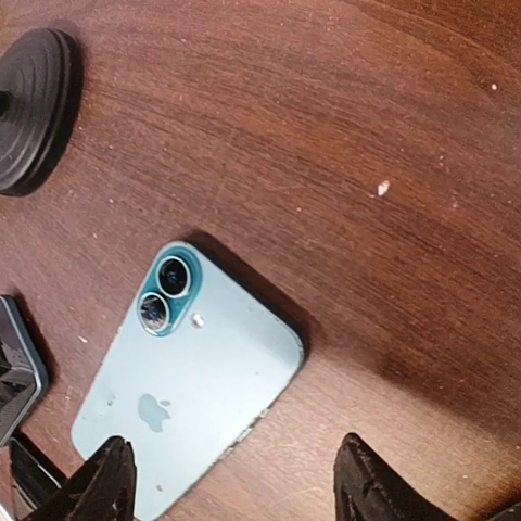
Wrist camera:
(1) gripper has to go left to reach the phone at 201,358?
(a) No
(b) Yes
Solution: (b) Yes
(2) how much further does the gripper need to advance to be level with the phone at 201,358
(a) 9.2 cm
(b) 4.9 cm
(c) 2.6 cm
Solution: (b) 4.9 cm
